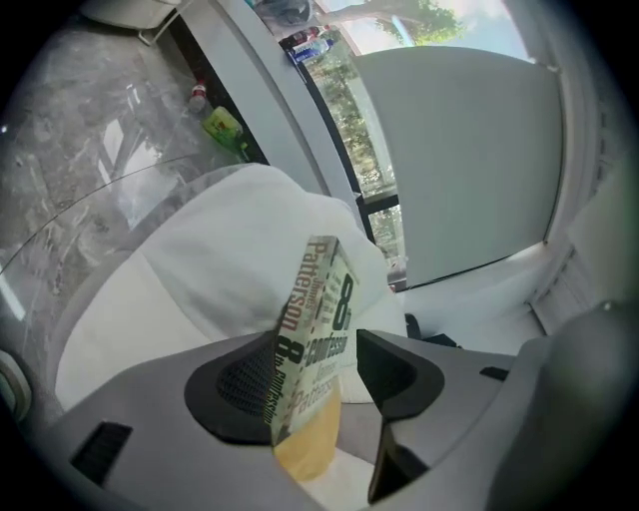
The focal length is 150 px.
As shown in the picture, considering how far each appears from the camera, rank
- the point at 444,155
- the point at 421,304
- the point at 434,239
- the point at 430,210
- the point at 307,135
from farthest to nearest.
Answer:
the point at 421,304
the point at 434,239
the point at 430,210
the point at 444,155
the point at 307,135

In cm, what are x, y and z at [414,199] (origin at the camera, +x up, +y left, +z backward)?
(35.0, -58.6, -79.9)

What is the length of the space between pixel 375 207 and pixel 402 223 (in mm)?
213

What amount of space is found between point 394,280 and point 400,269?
0.15 m

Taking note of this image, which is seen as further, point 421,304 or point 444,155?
point 421,304

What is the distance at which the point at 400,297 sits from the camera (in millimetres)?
1288

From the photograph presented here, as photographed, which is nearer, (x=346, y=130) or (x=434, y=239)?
(x=346, y=130)

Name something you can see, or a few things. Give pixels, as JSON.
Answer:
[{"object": "book", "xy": [317, 330]}]

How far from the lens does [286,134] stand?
19.72 inches

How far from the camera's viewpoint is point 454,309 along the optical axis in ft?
3.70

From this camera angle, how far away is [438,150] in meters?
0.60

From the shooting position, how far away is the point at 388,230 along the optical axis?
3.655 feet

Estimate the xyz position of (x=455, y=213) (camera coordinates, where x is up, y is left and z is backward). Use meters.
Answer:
(0.296, -0.935, -0.801)

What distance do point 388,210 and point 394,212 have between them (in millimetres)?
46

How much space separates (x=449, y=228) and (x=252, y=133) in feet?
4.31

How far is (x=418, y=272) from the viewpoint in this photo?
1.17m

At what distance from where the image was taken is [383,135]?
2.009 ft

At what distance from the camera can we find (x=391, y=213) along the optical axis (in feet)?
3.34
